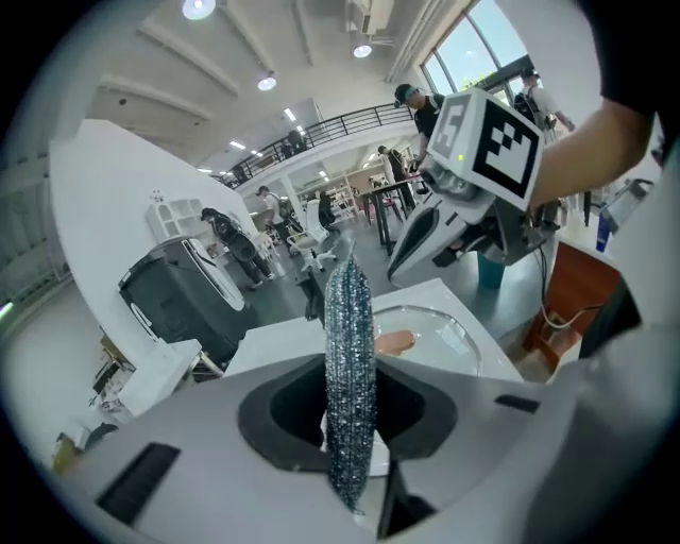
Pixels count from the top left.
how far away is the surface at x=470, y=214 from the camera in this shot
0.101 metres or so.

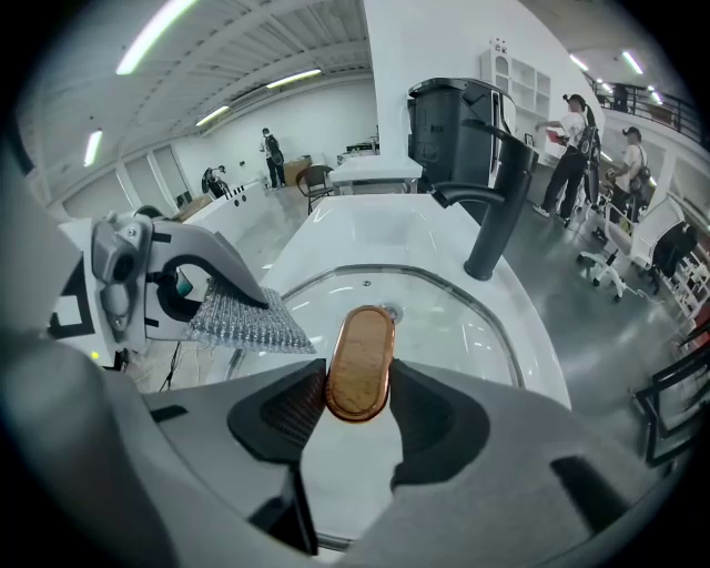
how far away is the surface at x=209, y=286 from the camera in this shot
0.109 metres or so.

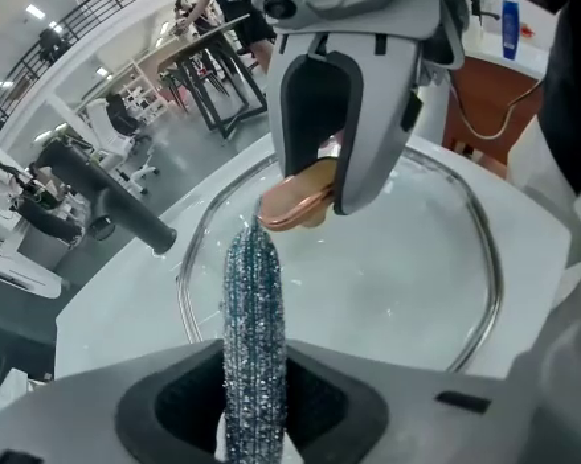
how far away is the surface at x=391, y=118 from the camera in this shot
0.084 metres or so.

